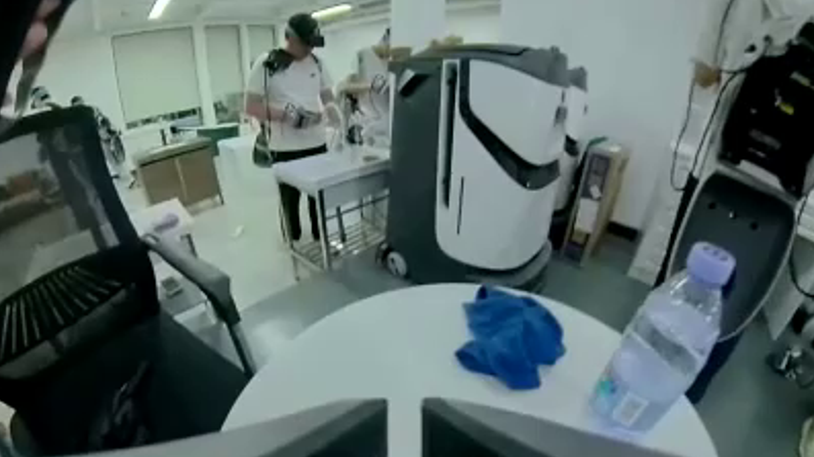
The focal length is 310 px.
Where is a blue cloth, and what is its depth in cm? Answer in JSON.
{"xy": [513, 339], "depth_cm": 30.0}
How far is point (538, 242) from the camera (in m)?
1.293
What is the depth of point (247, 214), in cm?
282.3
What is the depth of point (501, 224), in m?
1.120
